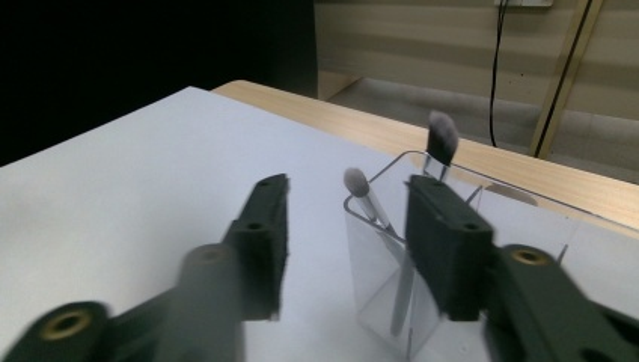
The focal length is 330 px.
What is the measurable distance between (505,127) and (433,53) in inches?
19.81

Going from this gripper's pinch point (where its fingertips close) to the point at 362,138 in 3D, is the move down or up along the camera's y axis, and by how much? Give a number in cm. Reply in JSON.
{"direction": "up", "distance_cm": 6.2}

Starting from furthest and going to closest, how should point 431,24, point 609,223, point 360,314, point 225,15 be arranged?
point 431,24, point 225,15, point 360,314, point 609,223

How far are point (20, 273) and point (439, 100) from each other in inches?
72.95

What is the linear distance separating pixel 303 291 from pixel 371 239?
105mm

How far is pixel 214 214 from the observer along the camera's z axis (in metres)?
0.31

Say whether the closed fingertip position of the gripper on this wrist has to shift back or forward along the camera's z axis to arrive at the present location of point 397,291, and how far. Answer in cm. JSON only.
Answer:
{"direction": "forward", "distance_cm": 4.8}

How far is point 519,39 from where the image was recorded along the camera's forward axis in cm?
114.5

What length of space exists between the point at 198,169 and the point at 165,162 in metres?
0.05

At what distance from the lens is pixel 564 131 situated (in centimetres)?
143.2

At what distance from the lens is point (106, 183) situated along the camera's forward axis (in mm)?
380

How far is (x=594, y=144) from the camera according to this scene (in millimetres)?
1350

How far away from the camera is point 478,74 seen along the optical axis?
4.217 feet

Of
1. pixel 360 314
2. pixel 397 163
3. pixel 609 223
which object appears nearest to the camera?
pixel 609 223

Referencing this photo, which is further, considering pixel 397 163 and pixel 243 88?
pixel 243 88

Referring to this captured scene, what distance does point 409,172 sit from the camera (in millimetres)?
182

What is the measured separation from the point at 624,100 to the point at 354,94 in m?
1.27

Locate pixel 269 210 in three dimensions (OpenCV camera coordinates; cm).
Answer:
(-1.2, 0.7, 8.0)

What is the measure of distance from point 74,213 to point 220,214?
6.51 inches

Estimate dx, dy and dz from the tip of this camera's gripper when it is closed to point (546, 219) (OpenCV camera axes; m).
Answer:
(0.093, 0.011, 0.034)

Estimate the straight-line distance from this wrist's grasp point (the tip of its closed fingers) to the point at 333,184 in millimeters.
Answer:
216

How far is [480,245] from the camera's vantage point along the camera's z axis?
0.07m

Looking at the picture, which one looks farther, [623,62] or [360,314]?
[623,62]

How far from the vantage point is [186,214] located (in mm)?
319

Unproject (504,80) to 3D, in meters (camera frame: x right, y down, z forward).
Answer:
(0.712, -0.382, 1.250)

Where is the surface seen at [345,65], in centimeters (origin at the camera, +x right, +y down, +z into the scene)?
(13.8, -58.2, 166.5)

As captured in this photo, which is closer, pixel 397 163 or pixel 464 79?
pixel 397 163
